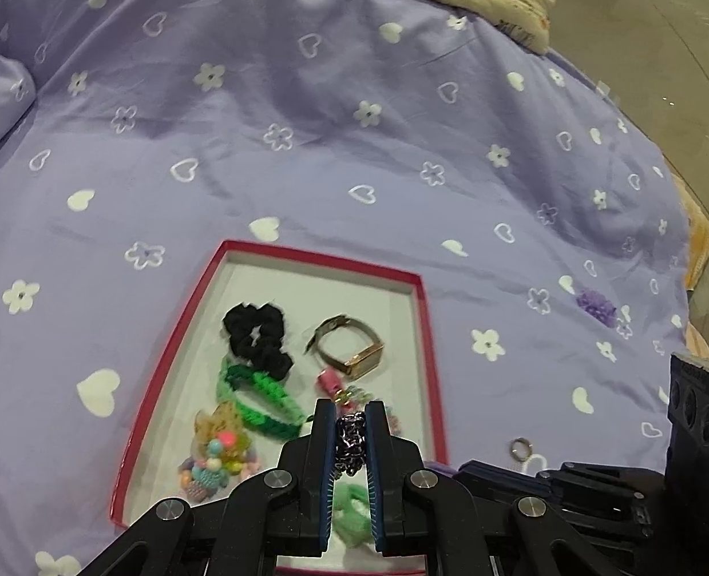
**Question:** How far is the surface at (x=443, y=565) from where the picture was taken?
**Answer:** 4.8 centimetres or so.

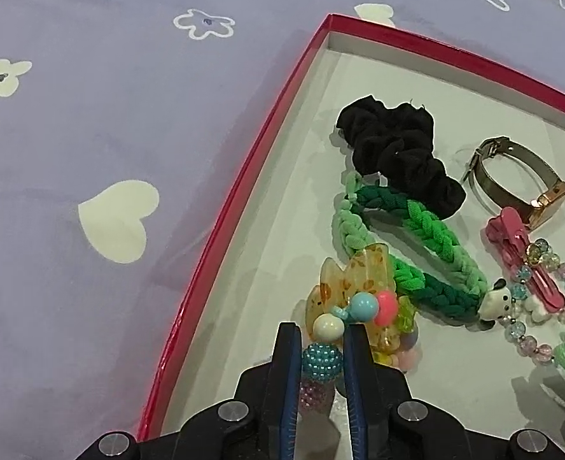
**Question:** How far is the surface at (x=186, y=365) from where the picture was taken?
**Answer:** 13.1 centimetres or so.

